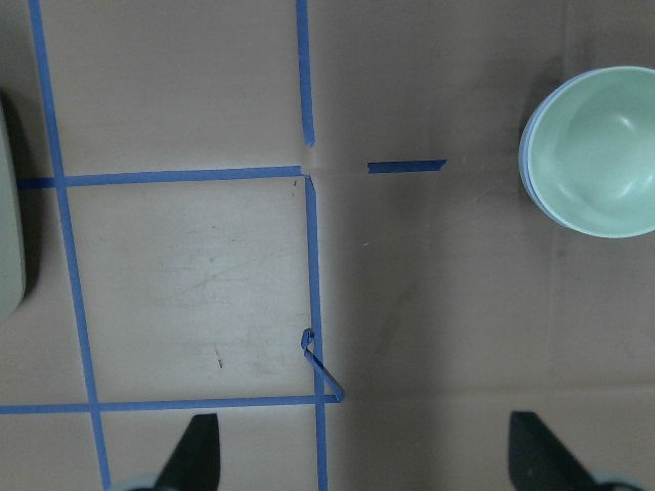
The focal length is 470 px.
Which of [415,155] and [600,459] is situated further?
[600,459]

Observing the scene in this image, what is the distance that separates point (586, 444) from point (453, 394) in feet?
0.52

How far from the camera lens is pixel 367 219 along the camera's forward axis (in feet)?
1.51

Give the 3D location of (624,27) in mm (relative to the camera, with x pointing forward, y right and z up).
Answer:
(428, 266, 198)

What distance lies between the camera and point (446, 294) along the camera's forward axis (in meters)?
0.48

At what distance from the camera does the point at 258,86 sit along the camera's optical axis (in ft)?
1.43

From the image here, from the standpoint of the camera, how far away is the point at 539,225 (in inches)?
18.28

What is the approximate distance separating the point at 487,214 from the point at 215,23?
0.31 m

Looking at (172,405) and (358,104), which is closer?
(358,104)

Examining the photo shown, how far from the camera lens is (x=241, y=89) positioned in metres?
0.44

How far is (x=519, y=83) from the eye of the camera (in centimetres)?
43.8

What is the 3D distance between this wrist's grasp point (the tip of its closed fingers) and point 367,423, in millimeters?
372

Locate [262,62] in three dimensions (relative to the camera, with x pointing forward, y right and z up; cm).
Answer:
(43.2, -6.3, 16.6)

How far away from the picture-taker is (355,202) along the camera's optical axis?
458mm

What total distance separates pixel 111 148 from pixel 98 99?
1.79 inches

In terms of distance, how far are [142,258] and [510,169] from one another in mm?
369

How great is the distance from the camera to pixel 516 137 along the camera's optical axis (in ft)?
1.47

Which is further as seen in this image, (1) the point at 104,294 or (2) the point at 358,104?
(1) the point at 104,294

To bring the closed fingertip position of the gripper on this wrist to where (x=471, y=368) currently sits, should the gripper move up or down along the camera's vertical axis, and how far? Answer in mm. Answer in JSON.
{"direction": "down", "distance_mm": 71}

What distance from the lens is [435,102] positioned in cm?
44.0

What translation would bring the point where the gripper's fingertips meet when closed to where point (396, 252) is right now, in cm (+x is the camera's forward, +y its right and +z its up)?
(30.8, 5.2, 5.1)

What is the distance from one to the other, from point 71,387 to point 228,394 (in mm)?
167

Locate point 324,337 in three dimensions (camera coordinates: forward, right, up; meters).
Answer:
(0.487, -0.007, -0.095)

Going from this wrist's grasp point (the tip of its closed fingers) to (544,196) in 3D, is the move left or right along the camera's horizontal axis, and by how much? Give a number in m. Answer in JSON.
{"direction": "right", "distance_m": 0.180}

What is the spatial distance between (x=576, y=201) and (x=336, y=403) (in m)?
0.31
